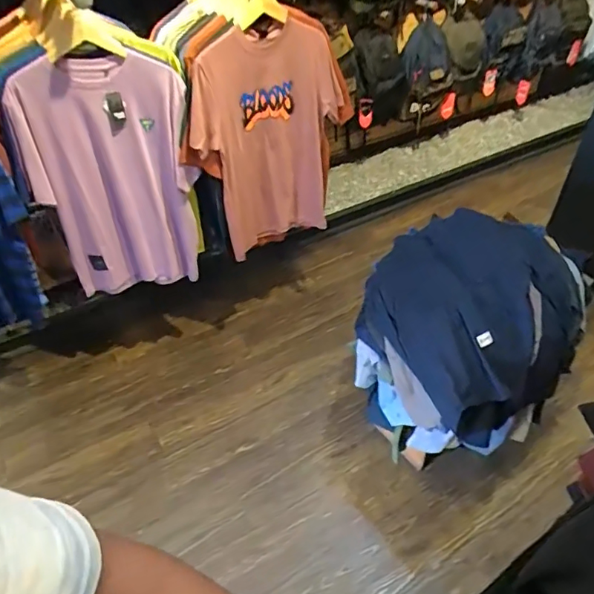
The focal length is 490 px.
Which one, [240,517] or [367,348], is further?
[240,517]

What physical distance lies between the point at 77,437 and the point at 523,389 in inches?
57.08

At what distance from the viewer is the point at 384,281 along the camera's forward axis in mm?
1406

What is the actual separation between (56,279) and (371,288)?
3.727ft

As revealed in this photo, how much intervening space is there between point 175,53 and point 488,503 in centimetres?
155.7

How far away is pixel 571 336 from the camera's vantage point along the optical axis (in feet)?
4.35

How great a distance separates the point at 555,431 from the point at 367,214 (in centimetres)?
125.9

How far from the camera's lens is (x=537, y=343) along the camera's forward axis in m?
1.25

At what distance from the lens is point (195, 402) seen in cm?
174.1

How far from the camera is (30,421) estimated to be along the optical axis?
5.888 feet

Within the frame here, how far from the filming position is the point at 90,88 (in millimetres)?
1318

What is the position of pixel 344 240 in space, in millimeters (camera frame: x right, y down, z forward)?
(214, -255, 2240)

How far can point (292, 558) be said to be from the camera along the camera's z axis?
136.8 centimetres

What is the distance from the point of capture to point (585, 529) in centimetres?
49.6

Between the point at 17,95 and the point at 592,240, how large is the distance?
6.972 feet

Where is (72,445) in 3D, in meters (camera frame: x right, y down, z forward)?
(-0.785, 0.520, 1.723)

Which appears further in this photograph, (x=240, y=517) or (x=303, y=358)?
(x=303, y=358)

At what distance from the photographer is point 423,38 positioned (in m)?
2.24

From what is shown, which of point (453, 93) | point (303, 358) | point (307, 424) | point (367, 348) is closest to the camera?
point (367, 348)

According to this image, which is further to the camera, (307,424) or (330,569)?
(307,424)

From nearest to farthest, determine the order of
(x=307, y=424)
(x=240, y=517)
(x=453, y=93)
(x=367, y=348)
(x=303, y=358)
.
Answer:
(x=367, y=348), (x=240, y=517), (x=307, y=424), (x=303, y=358), (x=453, y=93)

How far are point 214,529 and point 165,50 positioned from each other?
131.3 cm

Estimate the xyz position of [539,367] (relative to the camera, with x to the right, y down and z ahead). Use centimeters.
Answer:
(62.5, 18.1, 127.0)
